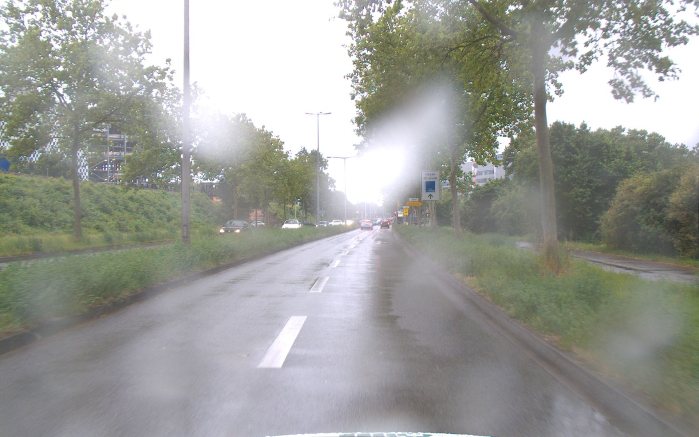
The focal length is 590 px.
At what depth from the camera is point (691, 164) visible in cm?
2160

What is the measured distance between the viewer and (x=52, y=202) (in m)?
51.6

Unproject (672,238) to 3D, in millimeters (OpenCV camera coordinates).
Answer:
(11592, 830, 21490)

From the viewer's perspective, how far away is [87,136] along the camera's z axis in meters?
29.3

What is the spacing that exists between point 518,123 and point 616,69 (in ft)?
41.2

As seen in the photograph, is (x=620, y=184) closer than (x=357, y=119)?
Yes

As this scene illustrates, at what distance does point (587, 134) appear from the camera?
33801 mm

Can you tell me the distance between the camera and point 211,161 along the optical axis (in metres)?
46.5

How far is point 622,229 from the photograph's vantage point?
79.9 feet

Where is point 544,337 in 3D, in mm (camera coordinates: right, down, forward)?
(2230, 1380, 6929)

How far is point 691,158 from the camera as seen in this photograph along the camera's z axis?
21685 millimetres

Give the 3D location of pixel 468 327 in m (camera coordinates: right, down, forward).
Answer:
(1.56, 1.49, 8.13)

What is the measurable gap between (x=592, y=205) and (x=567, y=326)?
1102 inches

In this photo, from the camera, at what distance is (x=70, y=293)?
8.15 metres

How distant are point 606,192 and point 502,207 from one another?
17416 millimetres

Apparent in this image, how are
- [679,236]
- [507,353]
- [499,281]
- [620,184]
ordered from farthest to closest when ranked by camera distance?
[620,184]
[679,236]
[499,281]
[507,353]

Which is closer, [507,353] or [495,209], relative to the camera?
[507,353]

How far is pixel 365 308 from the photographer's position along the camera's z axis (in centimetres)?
975

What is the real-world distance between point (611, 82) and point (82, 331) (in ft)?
38.0

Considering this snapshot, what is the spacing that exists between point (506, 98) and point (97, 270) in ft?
58.6

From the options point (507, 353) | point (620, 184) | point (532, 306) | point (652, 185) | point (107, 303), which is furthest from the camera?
point (620, 184)

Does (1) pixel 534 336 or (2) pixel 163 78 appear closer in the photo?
(1) pixel 534 336

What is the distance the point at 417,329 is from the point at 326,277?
21.8 feet
